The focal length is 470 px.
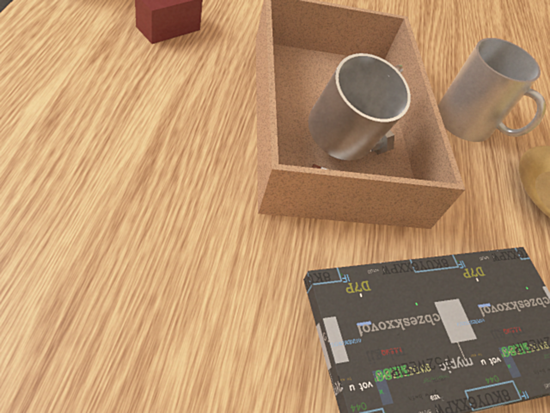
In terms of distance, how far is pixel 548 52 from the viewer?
0.823 m

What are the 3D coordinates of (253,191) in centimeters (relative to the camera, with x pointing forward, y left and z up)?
(51.5, 2.4, 1.6)

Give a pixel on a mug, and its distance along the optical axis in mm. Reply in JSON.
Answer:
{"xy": [491, 91], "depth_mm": 575}

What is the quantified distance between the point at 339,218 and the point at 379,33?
30.7cm

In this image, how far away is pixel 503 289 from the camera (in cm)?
48.1

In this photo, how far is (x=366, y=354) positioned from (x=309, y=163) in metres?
0.233

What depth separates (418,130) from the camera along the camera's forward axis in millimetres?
571

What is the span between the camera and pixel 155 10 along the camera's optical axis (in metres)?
0.586

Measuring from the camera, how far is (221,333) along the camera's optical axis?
0.417 m

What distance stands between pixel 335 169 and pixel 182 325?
0.256 metres

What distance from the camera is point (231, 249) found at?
0.468 metres

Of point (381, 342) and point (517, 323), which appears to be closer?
point (381, 342)

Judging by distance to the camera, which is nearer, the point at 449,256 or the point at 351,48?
the point at 449,256

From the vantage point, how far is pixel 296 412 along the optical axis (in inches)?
15.39

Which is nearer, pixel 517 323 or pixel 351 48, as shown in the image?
pixel 517 323

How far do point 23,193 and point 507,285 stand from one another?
495mm

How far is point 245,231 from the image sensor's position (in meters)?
0.483

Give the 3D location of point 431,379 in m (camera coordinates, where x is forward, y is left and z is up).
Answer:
(0.410, -0.137, -0.151)
